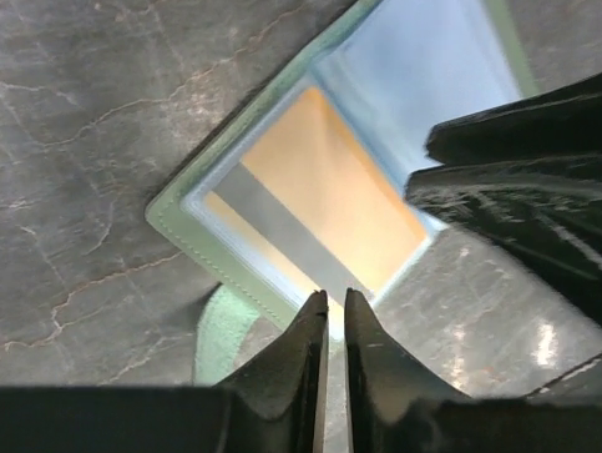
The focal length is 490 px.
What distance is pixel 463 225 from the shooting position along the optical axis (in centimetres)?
15.1

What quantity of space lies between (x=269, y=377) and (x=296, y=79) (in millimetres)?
111

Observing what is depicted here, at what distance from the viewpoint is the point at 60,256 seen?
0.154 meters

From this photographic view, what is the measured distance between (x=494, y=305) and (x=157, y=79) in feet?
0.681

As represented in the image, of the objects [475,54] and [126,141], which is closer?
[126,141]

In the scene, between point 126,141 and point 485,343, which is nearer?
point 126,141

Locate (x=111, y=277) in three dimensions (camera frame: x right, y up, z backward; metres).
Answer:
(-0.061, -0.017, -0.163)

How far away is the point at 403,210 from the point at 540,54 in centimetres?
10.3

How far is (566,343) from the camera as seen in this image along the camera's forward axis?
0.316 metres

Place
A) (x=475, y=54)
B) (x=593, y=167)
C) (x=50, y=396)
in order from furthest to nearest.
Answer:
(x=475, y=54), (x=593, y=167), (x=50, y=396)

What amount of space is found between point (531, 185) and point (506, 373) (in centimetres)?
21.0

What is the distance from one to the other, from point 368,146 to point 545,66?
0.362 ft

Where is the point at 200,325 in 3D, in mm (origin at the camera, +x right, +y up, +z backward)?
(-37, -36, -182)

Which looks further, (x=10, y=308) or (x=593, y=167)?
(x=10, y=308)

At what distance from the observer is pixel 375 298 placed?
209 mm

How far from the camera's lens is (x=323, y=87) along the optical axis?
16.5 cm

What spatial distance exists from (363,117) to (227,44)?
5.2cm

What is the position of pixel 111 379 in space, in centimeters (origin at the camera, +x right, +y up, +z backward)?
(-6.6, -5.4, -17.4)

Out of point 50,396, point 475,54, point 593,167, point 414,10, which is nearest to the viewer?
point 50,396

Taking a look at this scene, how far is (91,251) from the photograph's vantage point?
6.21 inches

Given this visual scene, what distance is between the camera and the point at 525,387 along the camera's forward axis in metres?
0.309

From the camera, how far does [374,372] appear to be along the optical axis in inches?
3.31

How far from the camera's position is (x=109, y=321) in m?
0.167
